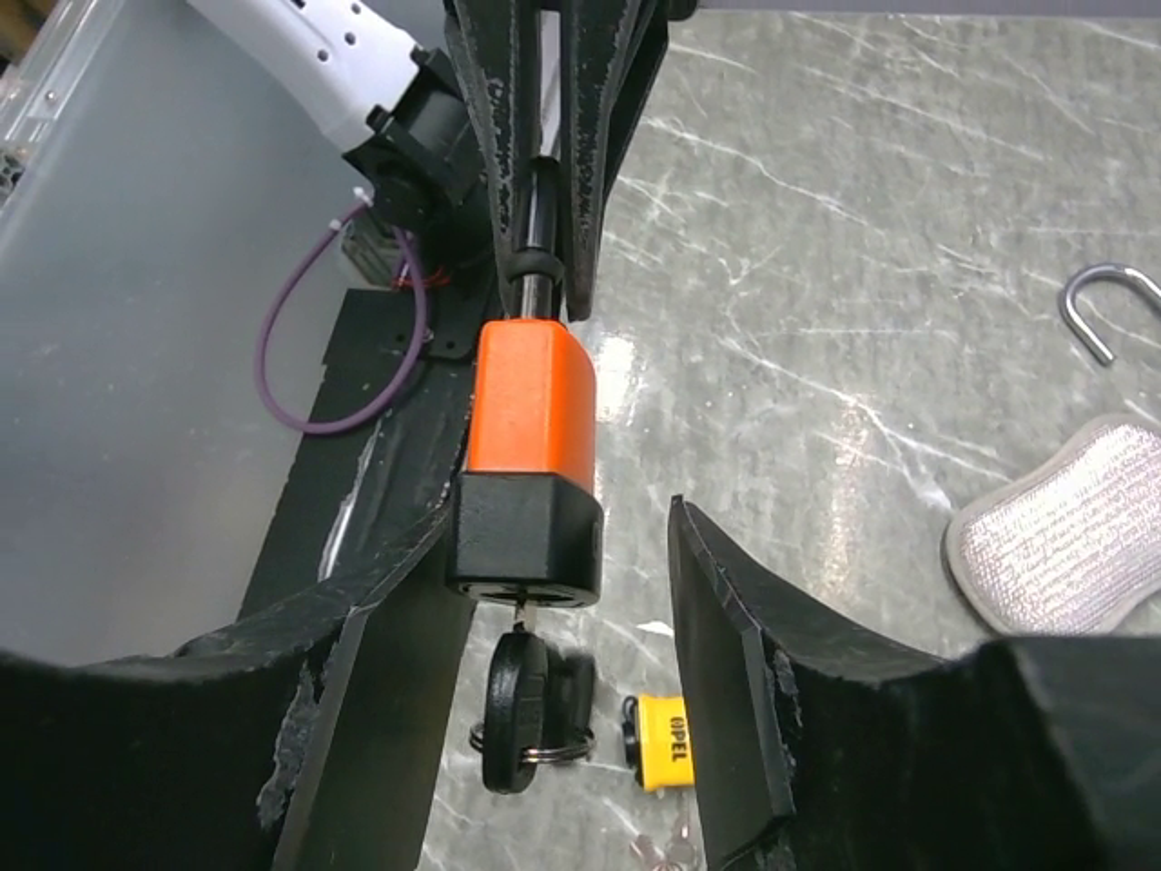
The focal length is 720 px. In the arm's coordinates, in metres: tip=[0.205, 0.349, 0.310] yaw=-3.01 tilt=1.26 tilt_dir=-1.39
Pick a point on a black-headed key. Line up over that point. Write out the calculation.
Black-headed key: at (514, 712)
Spot straight below the gripper: (568, 520)
Offset right in the picture ≈ 0.000 m
Offset up in the picture ≈ -0.038 m
Picture right, in the arm's axes = (cos(yaw), sin(yaw)) = (cos(-3.01), sin(-3.01)) = (-0.991, -0.131)
Picture up, in the arm's axes = (-sin(yaw), cos(yaw)) = (0.131, -0.991)
Move = offset right × picture right + offset up × picture up = 0.000 × (-0.991, -0.131) + (-0.038) × (0.131, -0.991) = (-0.005, 0.038) m
Target = tip + move = (0.205, 0.349) + (-0.005, 0.038) = (0.200, 0.387) m
Length of the move = √((-0.005)² + 0.038²) = 0.038 m
Lined up to begin with (within 0.02 m)? 0.038 ≥ 0.02, so no
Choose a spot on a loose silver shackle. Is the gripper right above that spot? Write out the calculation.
Loose silver shackle: at (1073, 307)
Spot straight below the gripper: (568, 520)
Offset right in the picture ≈ 0.269 m
Offset up in the picture ≈ 0.206 m
Picture right, in the arm's axes = (cos(yaw), sin(yaw)) = (cos(-3.01), sin(-3.01)) = (-0.991, -0.131)
Picture up, in the arm's axes = (-sin(yaw), cos(yaw)) = (0.131, -0.991)
Move = offset right × picture right + offset up × picture up = 0.269 × (-0.991, -0.131) + 0.206 × (0.131, -0.991) = (-0.240, -0.239) m
Target = tip + move = (0.205, 0.349) + (-0.240, -0.239) = (-0.035, 0.110) m
Length of the move = √((-0.240)² + (-0.239)²) = 0.339 m
Lined up (within 0.02 m)? 0.339 ≥ 0.02, so no
